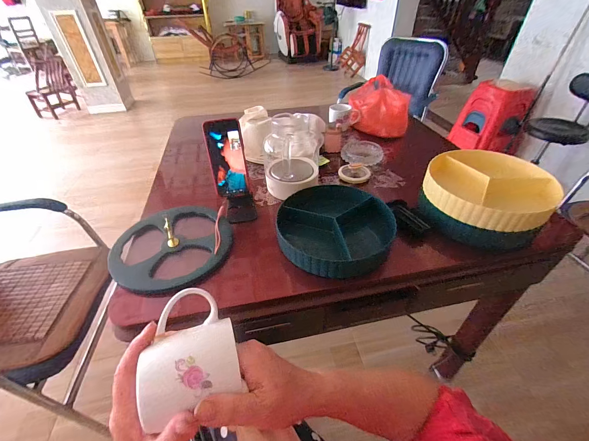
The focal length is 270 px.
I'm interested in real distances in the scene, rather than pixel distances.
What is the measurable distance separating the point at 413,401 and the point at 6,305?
1129mm

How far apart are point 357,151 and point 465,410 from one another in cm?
72.1

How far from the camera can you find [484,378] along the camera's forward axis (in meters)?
1.018

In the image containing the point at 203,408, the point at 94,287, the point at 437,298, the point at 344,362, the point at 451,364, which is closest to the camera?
the point at 203,408

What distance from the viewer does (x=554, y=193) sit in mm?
536

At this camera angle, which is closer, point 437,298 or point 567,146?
point 437,298

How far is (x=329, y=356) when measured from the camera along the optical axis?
3.802ft

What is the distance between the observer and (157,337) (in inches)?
9.70

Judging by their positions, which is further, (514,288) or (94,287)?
(94,287)

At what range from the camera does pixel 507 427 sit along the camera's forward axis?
1016 mm

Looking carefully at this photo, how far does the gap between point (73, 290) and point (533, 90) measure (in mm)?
2838

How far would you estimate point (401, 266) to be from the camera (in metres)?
0.610

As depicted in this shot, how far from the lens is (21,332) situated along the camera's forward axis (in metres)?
0.756

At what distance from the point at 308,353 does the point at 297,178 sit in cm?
83.2

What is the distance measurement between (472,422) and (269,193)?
22.70 inches

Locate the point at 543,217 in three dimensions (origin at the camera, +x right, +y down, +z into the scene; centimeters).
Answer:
(45.6, -0.5, 49.7)

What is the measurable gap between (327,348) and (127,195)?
180.3 centimetres

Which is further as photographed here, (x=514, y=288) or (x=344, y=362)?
(x=344, y=362)

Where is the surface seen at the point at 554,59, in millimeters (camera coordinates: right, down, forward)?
(1644, -1019, 1716)

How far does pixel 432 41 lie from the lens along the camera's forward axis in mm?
1590

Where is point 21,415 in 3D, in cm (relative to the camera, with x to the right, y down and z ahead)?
(-94.4, 67.6, 93.8)

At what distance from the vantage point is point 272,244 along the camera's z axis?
0.611 m

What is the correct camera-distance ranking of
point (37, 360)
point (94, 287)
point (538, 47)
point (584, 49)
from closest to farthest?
point (37, 360) → point (94, 287) → point (584, 49) → point (538, 47)
